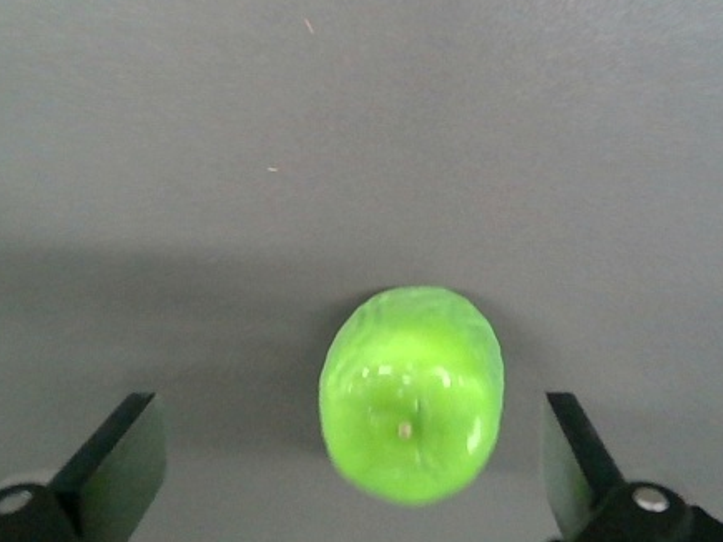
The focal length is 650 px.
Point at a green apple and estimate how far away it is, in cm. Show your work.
Location: (413, 373)
Edge pixels: (319, 395), (502, 395)
Size in pixels = 502 - 319 = 183 px
Actual size ≈ 6.3 cm
Depth = focal length * actual size / size in pixels = 650 * 6.3 / 183 = 22.4 cm
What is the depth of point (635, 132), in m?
0.273
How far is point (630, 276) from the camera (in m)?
0.279
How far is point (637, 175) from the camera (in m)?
0.275
